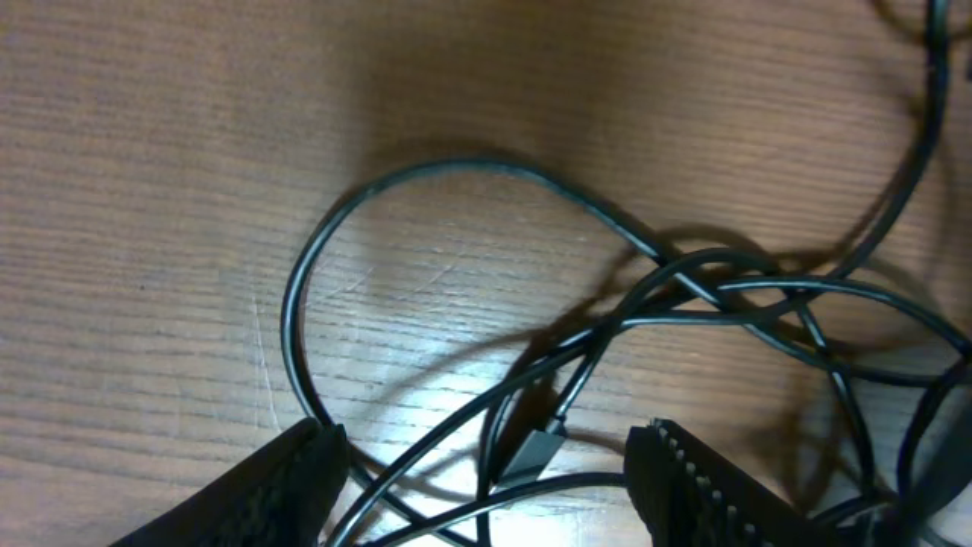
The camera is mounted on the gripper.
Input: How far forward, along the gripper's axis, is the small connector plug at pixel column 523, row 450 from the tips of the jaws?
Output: Approximately 5.0 cm.
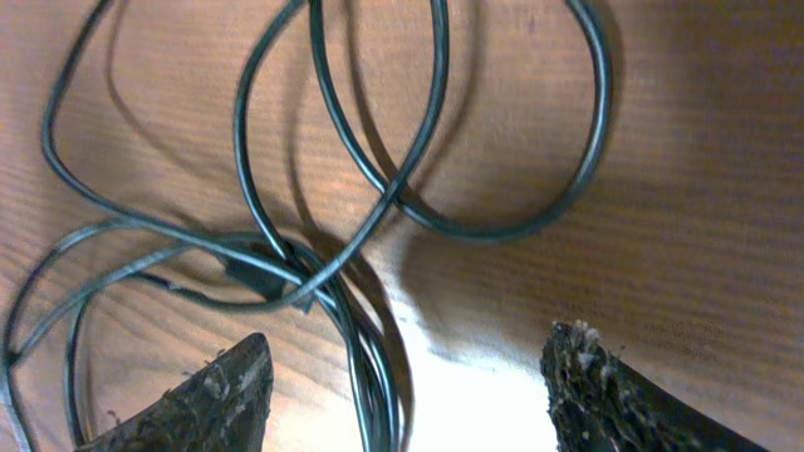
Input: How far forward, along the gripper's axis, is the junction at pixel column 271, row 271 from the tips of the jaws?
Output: Approximately 6.2 cm.
